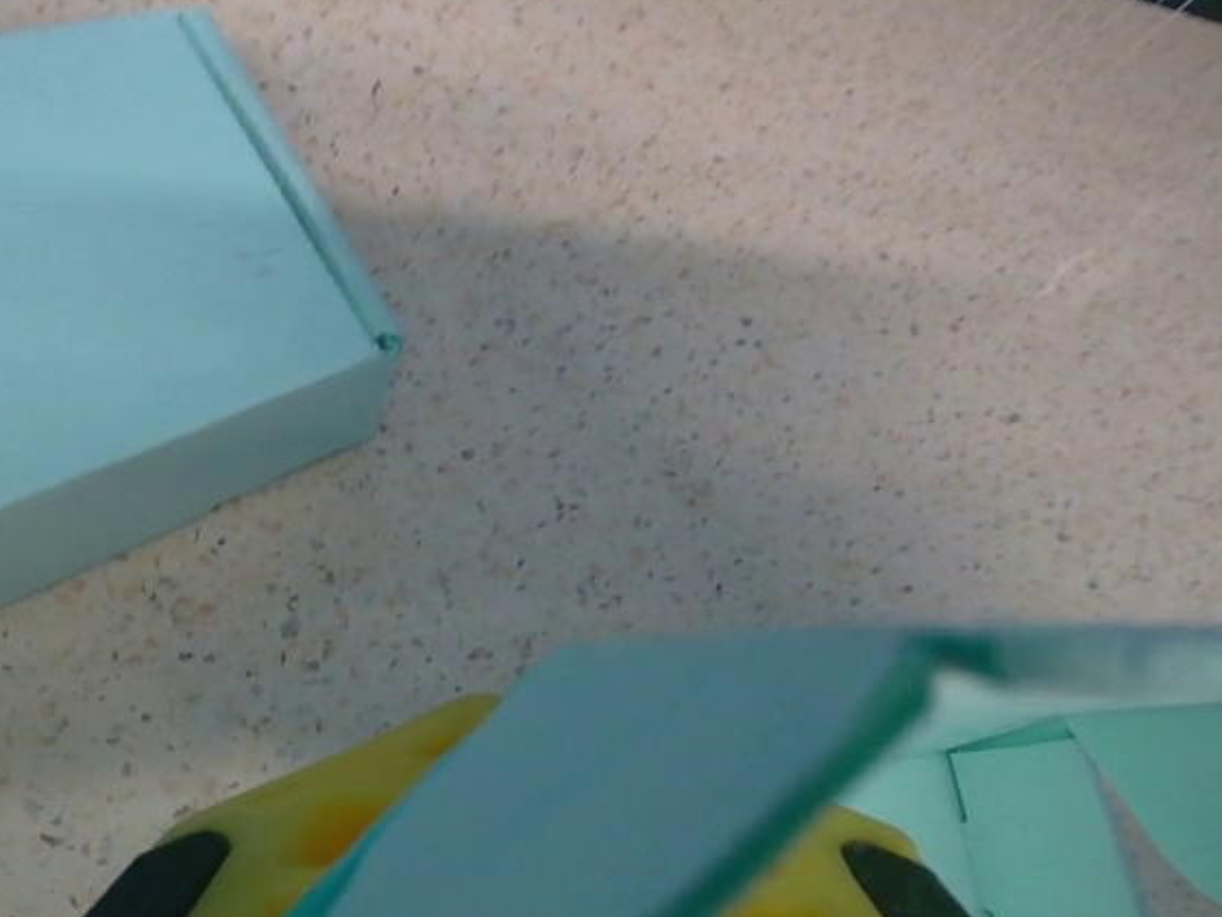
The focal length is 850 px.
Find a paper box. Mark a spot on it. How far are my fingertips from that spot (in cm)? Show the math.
Where the fingertips would meet: at (536, 750), depth: about 9.3 cm
Paper box: at (105, 314), depth: about 16.2 cm
Forward = object depth - fingertip depth = 16.2 - 9.3 = 6.9 cm
Right of the fingertips: about -8.2 cm
Down from the fingertips: about -5.8 cm
Distance = sqrt(forward^2 + right^2 + down^2) = sqrt(6.9^2 + (-8.2)^2 + (-5.8)^2) = 12.2 cm
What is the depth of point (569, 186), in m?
0.276
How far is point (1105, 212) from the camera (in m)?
0.380
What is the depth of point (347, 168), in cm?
24.9
